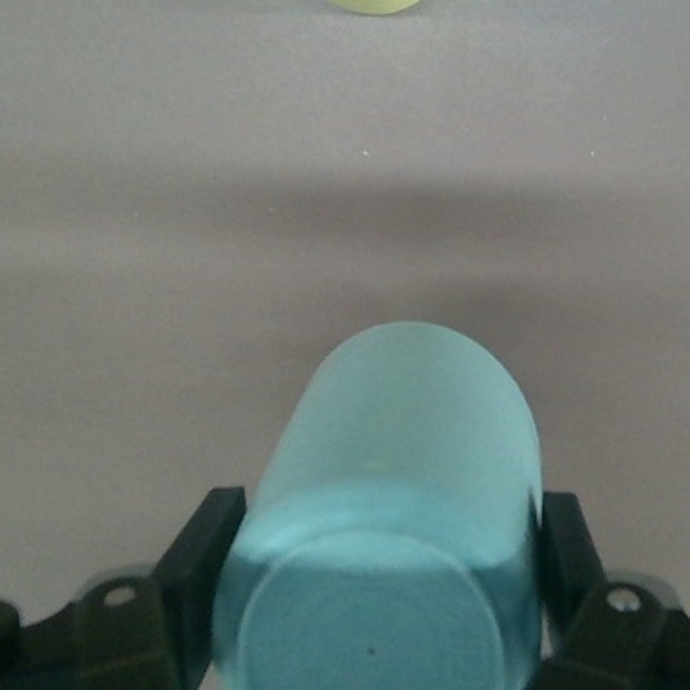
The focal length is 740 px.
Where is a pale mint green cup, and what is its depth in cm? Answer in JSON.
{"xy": [380, 586], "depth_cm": 12.2}
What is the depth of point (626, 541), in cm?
41.8
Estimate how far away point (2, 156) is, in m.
0.366
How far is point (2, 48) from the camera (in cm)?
35.4
